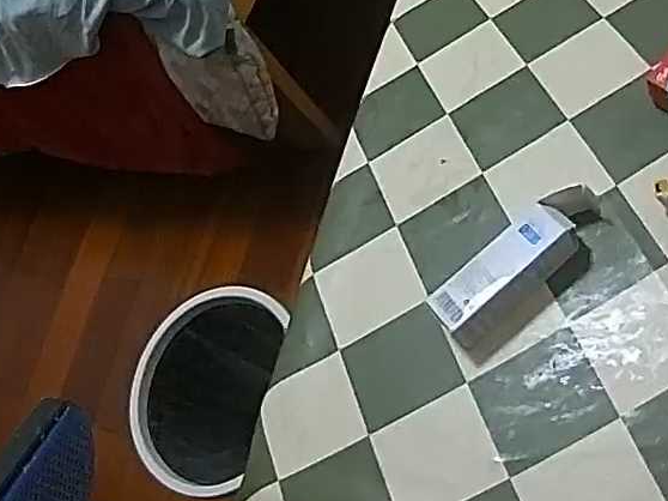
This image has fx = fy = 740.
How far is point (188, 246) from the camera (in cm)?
134.7
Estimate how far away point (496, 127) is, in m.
0.600
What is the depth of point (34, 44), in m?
1.063
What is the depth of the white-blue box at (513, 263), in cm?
52.3
